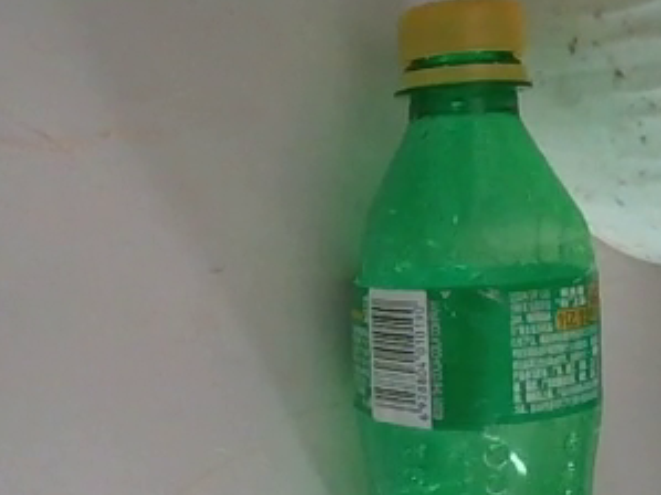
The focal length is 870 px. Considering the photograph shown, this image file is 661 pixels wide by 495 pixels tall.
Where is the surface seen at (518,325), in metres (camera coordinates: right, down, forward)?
(0.040, 0.017, 0.189)

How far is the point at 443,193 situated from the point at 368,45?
0.06m

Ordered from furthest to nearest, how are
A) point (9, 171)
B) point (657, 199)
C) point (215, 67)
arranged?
1. point (657, 199)
2. point (215, 67)
3. point (9, 171)

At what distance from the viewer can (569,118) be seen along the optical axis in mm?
235

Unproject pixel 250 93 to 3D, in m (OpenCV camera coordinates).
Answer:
(-0.020, -0.037, 0.215)

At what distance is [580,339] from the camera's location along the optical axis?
19.5 centimetres

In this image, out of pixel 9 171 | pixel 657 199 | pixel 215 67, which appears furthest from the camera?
pixel 657 199

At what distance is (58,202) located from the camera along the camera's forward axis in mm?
191

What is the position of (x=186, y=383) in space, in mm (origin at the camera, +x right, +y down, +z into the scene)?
(-35, 33, 209)

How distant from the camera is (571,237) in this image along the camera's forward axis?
0.20 meters

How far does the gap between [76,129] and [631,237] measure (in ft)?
0.55

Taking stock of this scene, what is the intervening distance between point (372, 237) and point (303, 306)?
0.105 feet

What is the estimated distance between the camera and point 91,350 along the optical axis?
7.70 inches

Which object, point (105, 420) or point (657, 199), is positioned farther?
point (657, 199)

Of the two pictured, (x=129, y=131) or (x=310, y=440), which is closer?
(x=129, y=131)

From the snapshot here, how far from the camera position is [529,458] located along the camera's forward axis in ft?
0.63

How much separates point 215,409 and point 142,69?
3.28 inches

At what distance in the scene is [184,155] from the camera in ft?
0.68

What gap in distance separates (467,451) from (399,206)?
0.187ft

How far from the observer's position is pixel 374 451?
20.7 centimetres

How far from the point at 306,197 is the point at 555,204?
63 mm

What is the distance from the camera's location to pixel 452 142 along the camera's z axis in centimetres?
19.8
